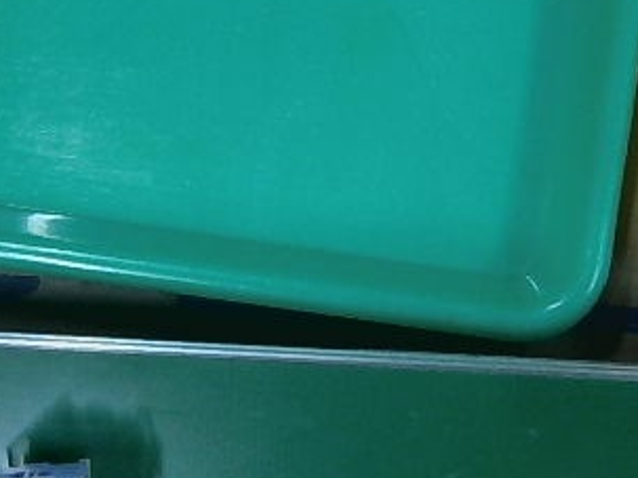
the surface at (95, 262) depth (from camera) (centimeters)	33.7
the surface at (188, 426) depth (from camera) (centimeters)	29.2
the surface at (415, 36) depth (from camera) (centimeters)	35.0
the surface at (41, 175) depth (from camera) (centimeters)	36.2
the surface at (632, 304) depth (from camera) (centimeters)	34.6
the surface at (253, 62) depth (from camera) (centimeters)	35.5
